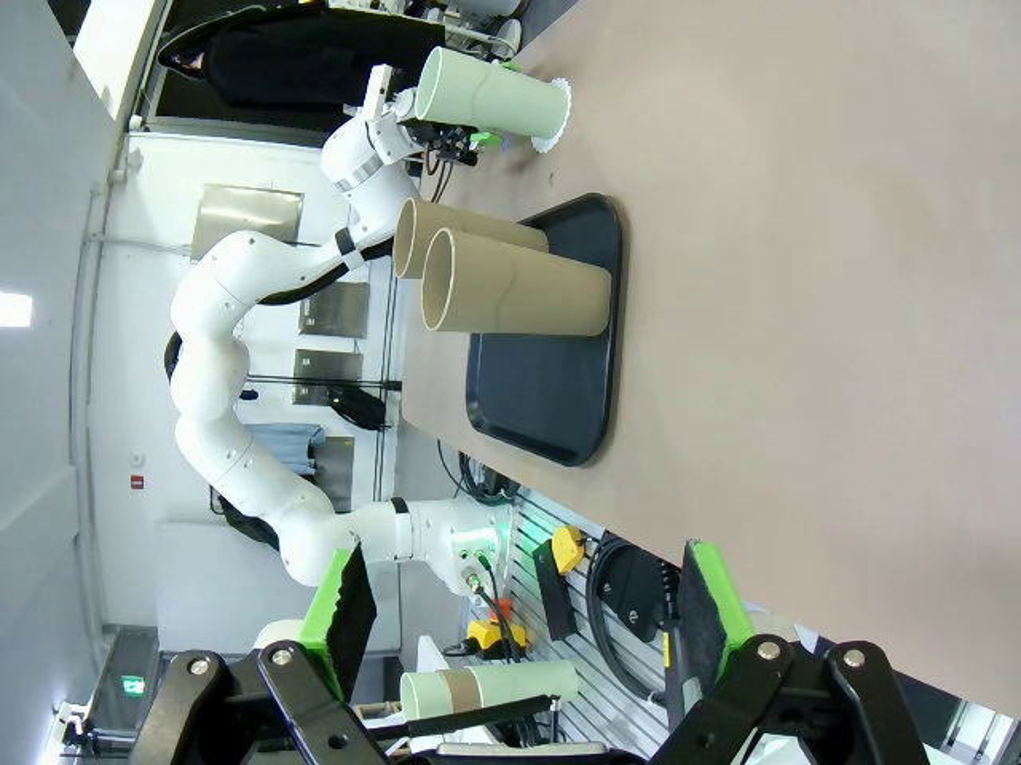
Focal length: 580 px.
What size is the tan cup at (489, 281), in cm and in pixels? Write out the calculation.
Real span ≈ 16.7 cm
Opposite edges: (423, 278), (610, 288)
Apparent span = √((610 − 423)² + (288 − 278)²) = 187 px
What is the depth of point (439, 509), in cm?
102.2
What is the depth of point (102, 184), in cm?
325.7
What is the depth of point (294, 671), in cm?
9.2
